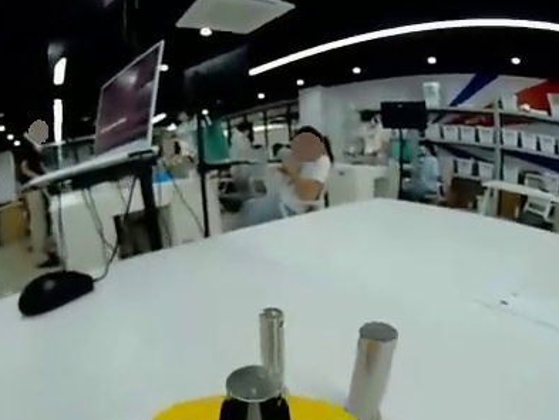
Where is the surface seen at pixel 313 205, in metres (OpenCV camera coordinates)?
(0.255, -0.035, 2.245)

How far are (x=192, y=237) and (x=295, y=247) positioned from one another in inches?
68.13

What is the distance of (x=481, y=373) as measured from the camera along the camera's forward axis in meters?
0.17

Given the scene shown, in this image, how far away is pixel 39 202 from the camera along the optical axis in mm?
2640

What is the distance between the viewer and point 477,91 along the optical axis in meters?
4.32

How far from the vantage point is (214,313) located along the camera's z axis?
0.27 metres

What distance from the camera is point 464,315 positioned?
0.25 meters

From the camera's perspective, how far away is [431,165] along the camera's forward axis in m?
4.04

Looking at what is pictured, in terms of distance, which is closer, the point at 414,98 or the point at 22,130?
the point at 22,130

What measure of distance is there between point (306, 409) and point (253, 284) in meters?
0.26

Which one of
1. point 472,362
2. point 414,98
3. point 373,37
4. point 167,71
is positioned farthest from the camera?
point 414,98

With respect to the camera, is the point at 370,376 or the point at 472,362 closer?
the point at 370,376

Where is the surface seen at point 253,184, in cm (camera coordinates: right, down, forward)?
(-25.7, -26.5, 308.4)

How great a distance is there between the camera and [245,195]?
9.731 ft

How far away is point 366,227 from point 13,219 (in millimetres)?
4944

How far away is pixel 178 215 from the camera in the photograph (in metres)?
2.03

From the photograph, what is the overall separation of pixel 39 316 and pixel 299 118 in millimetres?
6382

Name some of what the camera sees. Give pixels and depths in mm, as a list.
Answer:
- metal pin (253, 419): 85 mm
